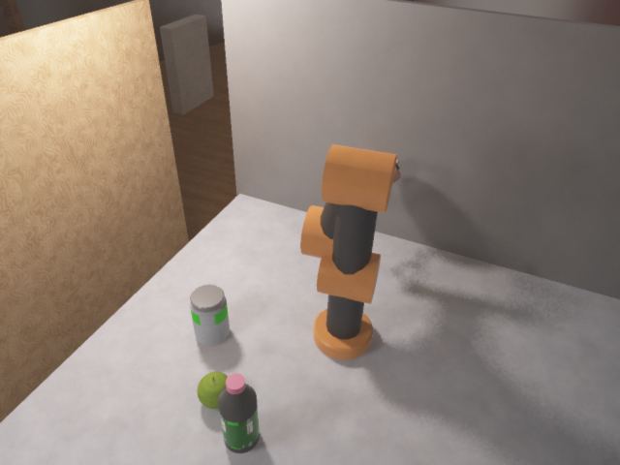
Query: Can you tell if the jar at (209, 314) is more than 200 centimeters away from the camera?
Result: no
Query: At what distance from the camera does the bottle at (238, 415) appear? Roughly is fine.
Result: roughly 74 centimeters
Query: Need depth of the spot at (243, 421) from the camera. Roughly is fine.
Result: roughly 75 centimeters
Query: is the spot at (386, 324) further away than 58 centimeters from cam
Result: yes
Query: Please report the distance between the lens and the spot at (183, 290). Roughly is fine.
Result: roughly 112 centimeters
